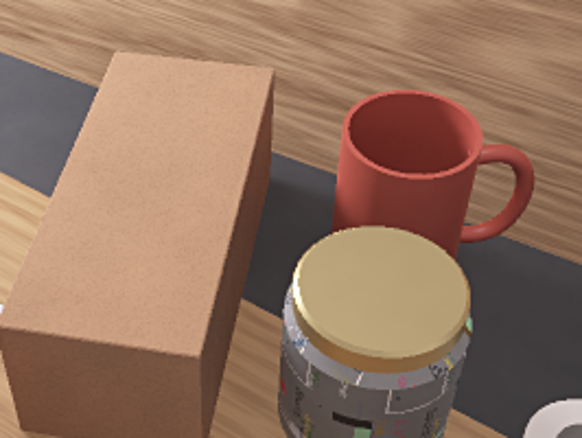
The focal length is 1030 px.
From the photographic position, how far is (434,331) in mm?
449

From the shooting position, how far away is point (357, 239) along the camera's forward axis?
1.596ft

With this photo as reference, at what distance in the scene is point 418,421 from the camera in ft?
1.56

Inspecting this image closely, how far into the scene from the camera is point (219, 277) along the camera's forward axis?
48.6cm

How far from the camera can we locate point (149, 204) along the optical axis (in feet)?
1.70

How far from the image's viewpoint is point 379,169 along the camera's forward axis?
20.50 inches

